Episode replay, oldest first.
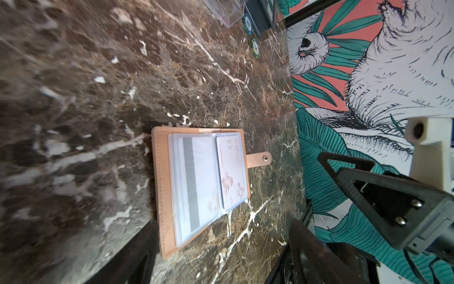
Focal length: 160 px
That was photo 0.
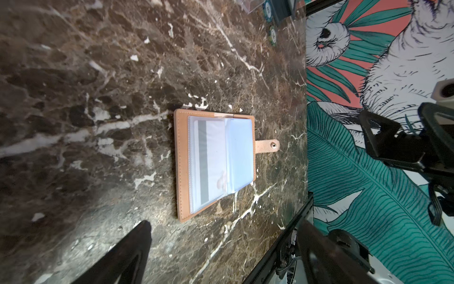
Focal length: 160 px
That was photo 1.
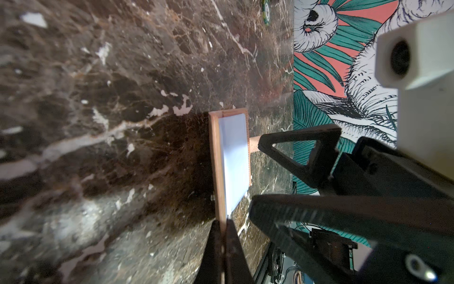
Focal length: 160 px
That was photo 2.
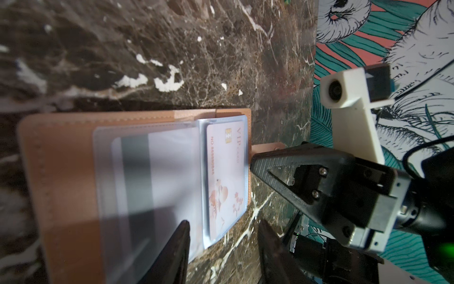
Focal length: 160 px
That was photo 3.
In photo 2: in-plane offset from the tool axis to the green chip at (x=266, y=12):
right 9 cm, up 15 cm
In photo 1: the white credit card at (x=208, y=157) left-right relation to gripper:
left
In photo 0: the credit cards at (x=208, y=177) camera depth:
18 cm
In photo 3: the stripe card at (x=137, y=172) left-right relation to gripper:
left
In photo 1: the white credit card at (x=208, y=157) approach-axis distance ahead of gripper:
9 cm
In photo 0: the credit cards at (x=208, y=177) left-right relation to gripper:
left
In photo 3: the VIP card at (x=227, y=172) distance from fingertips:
5 cm
